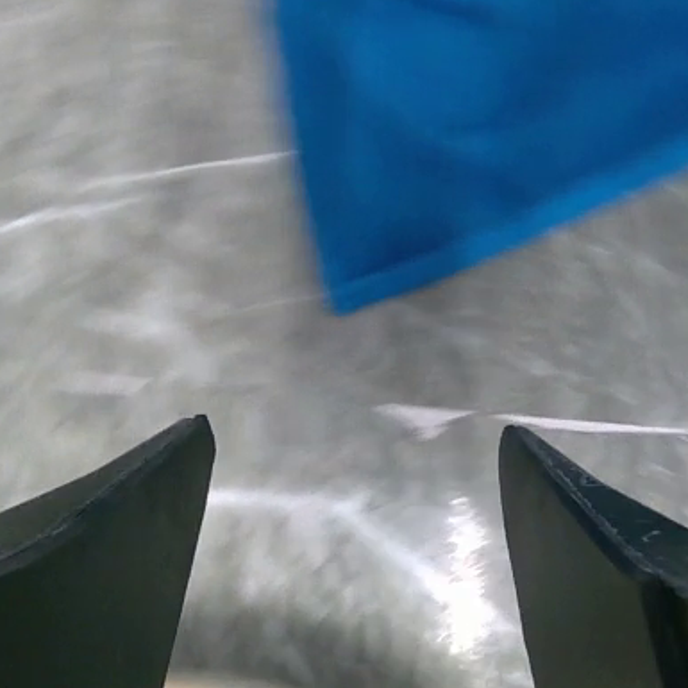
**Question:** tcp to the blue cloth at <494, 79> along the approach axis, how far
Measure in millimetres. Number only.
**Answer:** 109

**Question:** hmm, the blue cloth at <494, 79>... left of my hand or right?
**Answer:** right

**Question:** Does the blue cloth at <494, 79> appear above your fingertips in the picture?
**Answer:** yes

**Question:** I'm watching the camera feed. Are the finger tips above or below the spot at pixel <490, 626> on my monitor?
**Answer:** above

